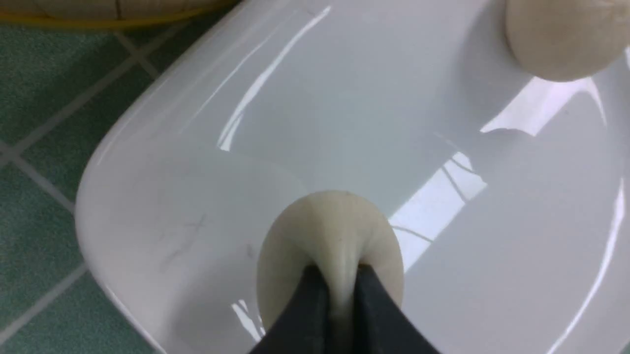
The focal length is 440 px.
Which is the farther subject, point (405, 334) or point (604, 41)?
point (604, 41)

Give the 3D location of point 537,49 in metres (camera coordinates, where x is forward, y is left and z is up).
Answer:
(0.175, -0.086, 0.052)

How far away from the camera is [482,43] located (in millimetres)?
172

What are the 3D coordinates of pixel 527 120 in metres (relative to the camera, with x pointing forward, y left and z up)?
(0.187, -0.087, 0.026)

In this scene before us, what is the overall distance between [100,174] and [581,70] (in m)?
0.172

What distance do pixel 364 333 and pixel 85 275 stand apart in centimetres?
8.8

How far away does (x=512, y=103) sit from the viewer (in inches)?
7.18

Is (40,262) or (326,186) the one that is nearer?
(40,262)

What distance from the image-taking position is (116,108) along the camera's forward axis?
127mm

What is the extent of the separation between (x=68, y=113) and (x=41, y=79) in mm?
11

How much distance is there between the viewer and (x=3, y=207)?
0.118 meters

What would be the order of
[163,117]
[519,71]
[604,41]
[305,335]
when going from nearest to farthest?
[305,335] < [163,117] < [604,41] < [519,71]

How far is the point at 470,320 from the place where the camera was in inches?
7.38

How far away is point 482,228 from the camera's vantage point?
18.4 cm

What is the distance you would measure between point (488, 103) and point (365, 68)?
58 mm

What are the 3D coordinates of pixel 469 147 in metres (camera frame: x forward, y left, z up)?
(0.176, -0.060, 0.014)

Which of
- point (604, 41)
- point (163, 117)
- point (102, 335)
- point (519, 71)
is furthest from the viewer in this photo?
point (519, 71)

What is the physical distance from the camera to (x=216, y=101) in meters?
0.120

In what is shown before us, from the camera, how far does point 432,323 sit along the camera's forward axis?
0.587 ft

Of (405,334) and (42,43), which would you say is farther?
(42,43)

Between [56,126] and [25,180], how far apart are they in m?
0.016

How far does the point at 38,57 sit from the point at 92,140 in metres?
0.025

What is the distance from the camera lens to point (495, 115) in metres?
0.180
